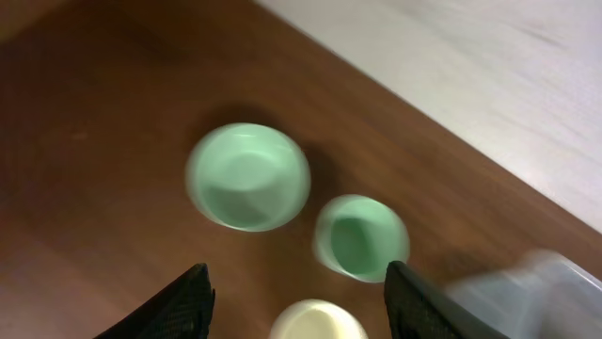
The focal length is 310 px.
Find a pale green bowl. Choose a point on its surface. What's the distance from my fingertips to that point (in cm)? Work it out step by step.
Where the fingertips would meet: at (298, 278), depth ≈ 9.5 cm
Pale green bowl: at (247, 170), depth ≈ 37.0 cm
Forward = object depth - fingertip depth = 37.0 - 9.5 = 27.5 cm
Right of the fingertips ≈ -6.4 cm
Down from the fingertips ≈ -3.3 cm
Distance = √(forward² + right² + down²) = √(27.5² + (-6.4)² + (-3.3)²) = 28.4 cm
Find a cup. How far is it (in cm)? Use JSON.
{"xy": [362, 240], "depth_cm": 34.0}
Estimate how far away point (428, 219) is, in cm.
38.9
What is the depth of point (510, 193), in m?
0.421
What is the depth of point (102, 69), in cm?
39.6
